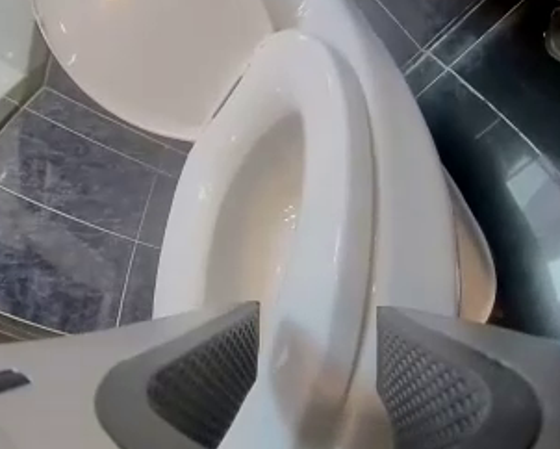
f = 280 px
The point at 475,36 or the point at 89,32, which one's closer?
the point at 89,32
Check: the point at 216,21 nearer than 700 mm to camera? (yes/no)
yes
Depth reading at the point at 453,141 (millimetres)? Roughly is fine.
approximately 483 mm
